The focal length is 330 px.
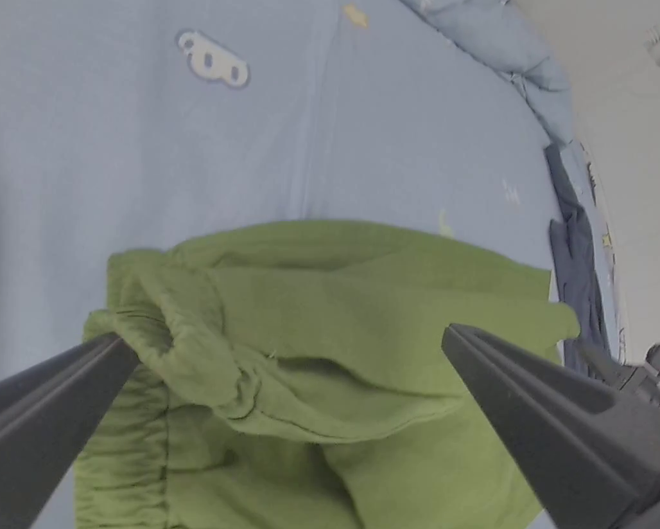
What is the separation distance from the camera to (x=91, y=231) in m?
0.12

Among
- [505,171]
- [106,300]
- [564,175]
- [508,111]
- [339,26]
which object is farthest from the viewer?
[564,175]

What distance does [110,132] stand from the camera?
0.424 feet

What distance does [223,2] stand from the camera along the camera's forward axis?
0.18m

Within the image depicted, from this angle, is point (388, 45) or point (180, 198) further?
point (388, 45)

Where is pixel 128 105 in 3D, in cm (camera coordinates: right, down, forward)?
(-10.2, -7.7, 13.5)

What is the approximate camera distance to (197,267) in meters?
0.14

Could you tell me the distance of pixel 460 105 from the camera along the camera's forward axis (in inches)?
14.99

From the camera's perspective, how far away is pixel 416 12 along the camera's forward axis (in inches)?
14.89

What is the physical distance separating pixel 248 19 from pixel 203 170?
0.13 metres

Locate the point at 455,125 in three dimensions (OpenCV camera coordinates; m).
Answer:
(0.152, -0.157, 0.358)

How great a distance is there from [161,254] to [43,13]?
151mm

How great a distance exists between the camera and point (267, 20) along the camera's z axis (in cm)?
20.2

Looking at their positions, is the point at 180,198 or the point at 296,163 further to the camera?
the point at 296,163

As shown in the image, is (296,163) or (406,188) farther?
(406,188)

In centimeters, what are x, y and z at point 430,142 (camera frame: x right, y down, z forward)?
(10.3, -11.7, 31.1)

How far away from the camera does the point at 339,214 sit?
0.711 ft

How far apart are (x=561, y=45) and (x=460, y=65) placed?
115.6 cm

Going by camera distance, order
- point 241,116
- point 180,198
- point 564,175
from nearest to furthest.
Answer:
point 180,198 → point 241,116 → point 564,175

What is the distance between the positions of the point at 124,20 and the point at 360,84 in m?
0.19

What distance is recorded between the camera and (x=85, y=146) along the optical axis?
12.2cm

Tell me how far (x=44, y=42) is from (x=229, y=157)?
0.398 ft

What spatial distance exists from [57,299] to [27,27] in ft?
0.47
